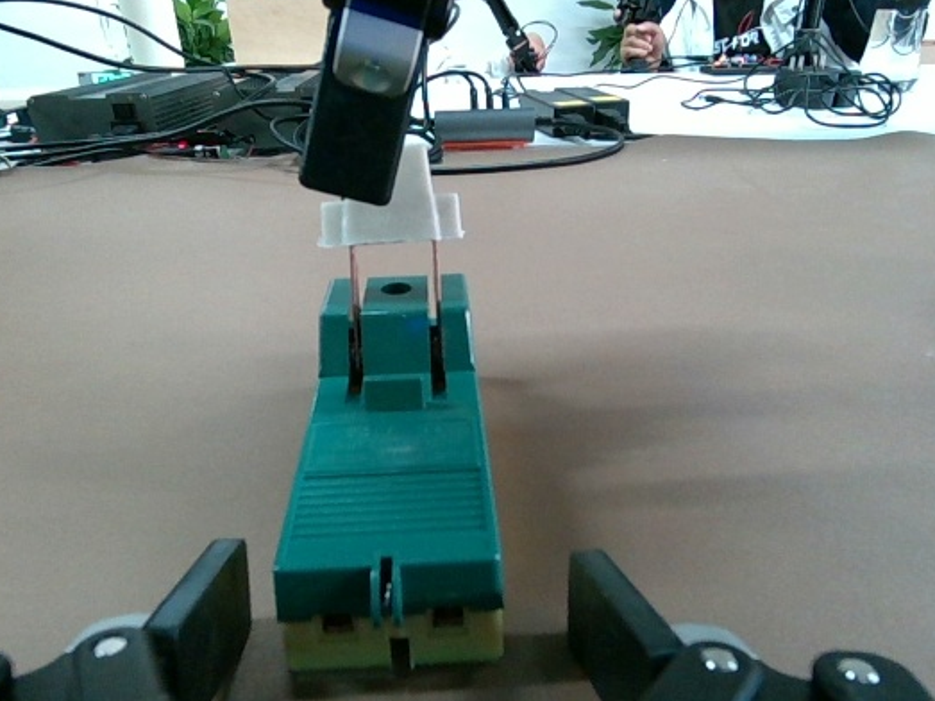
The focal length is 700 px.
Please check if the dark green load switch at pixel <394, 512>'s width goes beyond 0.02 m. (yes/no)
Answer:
Yes.
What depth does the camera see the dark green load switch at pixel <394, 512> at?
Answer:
Roughly 0.14 m.
